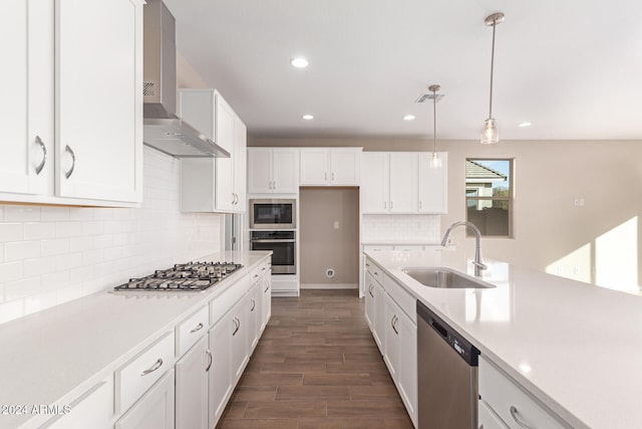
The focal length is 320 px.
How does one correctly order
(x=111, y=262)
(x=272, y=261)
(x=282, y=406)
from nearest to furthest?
(x=111, y=262), (x=282, y=406), (x=272, y=261)

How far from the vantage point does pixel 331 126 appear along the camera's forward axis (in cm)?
489

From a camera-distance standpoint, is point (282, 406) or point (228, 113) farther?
point (228, 113)

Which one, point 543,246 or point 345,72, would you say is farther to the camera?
point 543,246

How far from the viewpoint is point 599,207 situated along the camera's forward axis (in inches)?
227

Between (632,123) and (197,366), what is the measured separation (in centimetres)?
639

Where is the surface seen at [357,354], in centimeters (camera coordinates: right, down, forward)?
(33, 126, 292)

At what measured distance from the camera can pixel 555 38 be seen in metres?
2.45

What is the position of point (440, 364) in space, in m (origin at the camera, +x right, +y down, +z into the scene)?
(0.51, 0.63, 1.36)

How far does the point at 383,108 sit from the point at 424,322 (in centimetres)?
315

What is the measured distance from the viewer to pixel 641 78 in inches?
125

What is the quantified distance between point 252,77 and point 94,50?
7.10ft

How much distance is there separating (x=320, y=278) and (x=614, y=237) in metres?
5.27

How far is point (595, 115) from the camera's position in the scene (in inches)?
171

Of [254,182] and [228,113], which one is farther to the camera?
[254,182]

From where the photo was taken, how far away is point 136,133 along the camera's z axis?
147 cm

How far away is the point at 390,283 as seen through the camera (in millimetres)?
2365

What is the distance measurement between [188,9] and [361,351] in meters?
3.02

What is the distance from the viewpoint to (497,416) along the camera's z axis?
0.98m

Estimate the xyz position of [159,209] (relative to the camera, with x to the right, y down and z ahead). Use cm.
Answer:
(-118, -4, 236)

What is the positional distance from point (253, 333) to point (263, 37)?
241cm

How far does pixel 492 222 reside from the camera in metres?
5.88

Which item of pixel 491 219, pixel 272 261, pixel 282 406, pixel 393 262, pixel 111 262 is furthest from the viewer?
pixel 491 219
